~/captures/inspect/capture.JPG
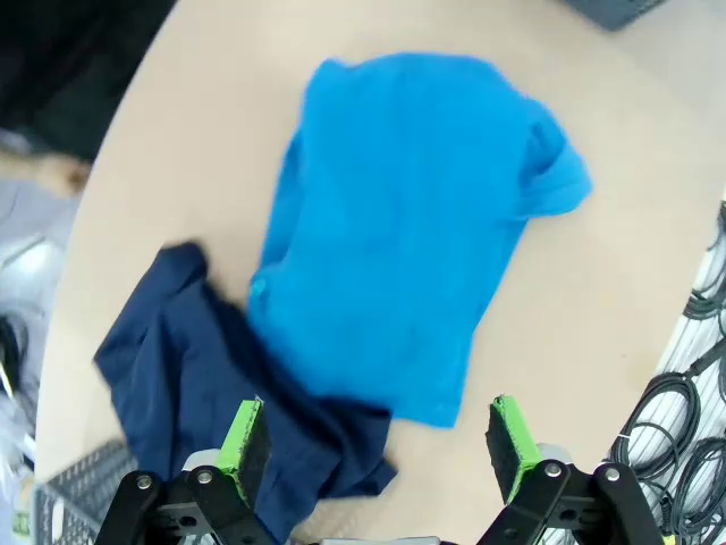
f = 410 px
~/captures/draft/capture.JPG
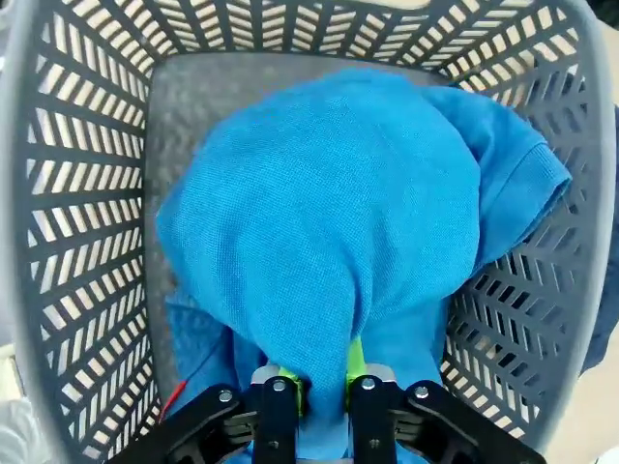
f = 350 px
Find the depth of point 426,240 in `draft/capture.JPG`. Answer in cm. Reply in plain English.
I'd say 11.9 centimetres.
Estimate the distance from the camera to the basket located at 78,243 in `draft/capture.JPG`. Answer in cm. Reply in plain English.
Close to 12.7 centimetres.
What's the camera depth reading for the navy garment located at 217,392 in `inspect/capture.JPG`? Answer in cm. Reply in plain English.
Approximately 30.1 centimetres.
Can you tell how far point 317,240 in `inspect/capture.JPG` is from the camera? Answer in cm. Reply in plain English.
About 28.7 centimetres.
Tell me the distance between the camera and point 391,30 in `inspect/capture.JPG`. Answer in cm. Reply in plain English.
About 31.2 centimetres from the camera.
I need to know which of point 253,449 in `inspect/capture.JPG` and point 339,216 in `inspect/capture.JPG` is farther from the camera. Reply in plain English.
It would be point 339,216 in `inspect/capture.JPG`.
